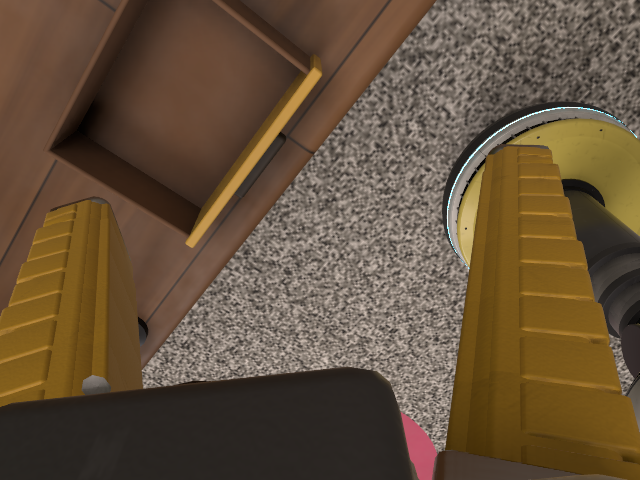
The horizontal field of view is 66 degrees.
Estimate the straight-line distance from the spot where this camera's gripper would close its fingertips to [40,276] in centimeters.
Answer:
8.1

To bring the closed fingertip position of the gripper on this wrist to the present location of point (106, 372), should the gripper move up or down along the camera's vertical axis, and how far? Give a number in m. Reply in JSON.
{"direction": "down", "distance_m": 0.035}

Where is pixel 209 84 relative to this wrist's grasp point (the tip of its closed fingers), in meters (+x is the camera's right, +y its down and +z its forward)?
(-0.078, -0.108, 0.210)

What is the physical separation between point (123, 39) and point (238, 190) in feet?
0.436

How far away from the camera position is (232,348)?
5.361ft

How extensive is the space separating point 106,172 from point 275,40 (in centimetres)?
16.3

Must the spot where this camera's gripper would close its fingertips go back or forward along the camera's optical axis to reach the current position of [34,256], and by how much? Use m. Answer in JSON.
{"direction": "back", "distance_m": 0.041}

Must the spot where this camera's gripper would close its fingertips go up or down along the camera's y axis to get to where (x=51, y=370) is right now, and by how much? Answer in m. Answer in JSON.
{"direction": "down", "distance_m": 0.034}

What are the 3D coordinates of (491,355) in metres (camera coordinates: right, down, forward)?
(0.027, 0.018, 0.078)

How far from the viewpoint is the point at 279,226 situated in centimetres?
141.6

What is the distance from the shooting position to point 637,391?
615 millimetres

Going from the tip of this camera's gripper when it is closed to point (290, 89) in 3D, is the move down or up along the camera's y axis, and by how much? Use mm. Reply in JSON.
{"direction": "up", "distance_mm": 100}

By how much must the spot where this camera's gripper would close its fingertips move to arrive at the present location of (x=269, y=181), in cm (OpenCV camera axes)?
(-3.7, -3.9, 25.7)

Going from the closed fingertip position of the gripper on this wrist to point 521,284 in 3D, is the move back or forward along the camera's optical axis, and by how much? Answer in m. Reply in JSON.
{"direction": "back", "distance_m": 0.077}

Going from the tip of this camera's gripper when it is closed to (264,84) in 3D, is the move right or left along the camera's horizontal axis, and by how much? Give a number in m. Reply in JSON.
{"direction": "left", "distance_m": 0.036}

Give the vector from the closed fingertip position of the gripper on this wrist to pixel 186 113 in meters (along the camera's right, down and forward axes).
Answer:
(-0.098, -0.089, 0.221)

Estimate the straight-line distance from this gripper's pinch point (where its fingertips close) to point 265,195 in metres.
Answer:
0.268

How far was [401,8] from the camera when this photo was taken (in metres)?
0.361

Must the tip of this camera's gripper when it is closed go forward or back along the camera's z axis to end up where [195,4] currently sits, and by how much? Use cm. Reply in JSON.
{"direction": "forward", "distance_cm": 18.3}

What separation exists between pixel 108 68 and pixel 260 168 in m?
0.133
